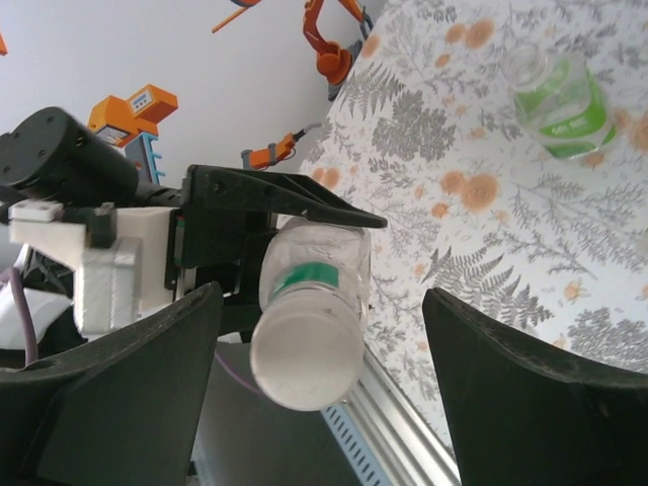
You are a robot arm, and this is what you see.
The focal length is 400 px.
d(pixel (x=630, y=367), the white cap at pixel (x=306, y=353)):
13.5 in.
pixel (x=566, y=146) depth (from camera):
14.3 in.
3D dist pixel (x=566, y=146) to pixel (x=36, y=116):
16.5 in.
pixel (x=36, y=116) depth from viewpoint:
9.6 in.
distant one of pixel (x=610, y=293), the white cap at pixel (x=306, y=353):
Pixel (x=610, y=293).
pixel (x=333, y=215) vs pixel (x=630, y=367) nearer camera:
Pixel (x=333, y=215).
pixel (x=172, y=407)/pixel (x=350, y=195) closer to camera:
Pixel (x=172, y=407).
